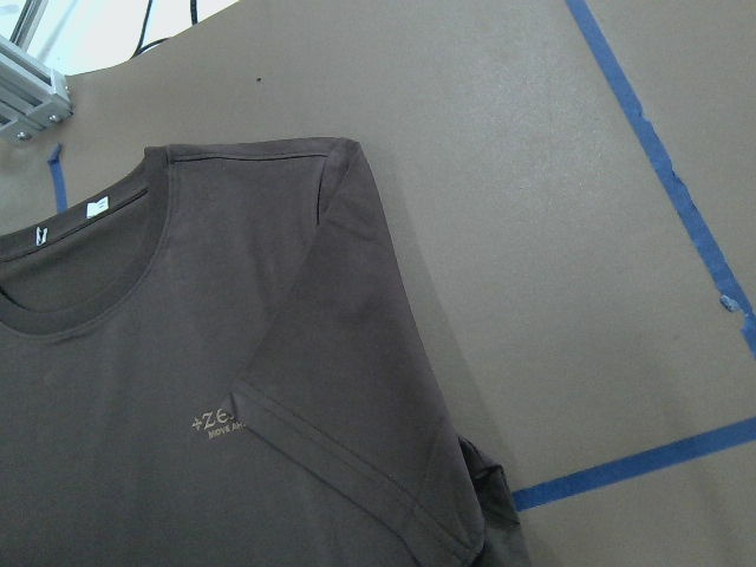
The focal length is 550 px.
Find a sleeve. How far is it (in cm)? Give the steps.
Position in the image: (337, 389)
Opposite edges: (226, 409), (422, 346)
Apparent span = √((422 - 226)² + (409 - 346)²) = 206 px
Real span ≈ 13.1 cm
Depth = focal length · real span / apparent span = 550 · 13.1 / 206 = 35.0 cm
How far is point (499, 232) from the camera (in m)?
0.325
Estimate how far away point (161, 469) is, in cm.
35.0
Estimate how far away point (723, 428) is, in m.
0.267
